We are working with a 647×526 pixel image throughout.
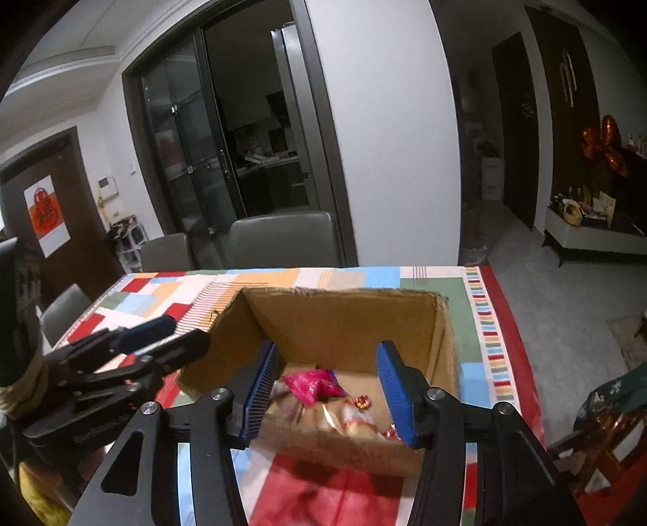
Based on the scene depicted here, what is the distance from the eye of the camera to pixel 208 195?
5.228 ft

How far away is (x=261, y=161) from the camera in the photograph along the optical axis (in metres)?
3.240

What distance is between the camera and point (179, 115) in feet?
4.103

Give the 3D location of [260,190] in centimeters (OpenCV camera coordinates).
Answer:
(-96.7, -128.3, 337.5)

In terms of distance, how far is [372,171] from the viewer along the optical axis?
114.9 cm

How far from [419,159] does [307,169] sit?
73.1 cm

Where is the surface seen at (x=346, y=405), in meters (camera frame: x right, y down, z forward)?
(0.023, 0.152, 0.273)

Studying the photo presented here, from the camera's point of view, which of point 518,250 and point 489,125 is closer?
point 518,250

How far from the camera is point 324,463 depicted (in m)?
0.219

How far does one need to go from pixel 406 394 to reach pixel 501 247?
7.565 ft

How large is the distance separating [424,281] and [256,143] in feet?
12.667

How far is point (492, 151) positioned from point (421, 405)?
3.608m

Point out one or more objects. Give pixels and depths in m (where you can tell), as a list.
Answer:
- wooden chair (607, 437)
- small red candy (363, 401): 0.286 m
- pink packet (311, 384): 0.289 m

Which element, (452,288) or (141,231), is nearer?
(452,288)

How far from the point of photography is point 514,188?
219.5 centimetres

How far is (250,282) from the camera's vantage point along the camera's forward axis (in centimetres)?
61.7

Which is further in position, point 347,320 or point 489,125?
point 489,125

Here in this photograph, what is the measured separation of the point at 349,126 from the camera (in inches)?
40.97
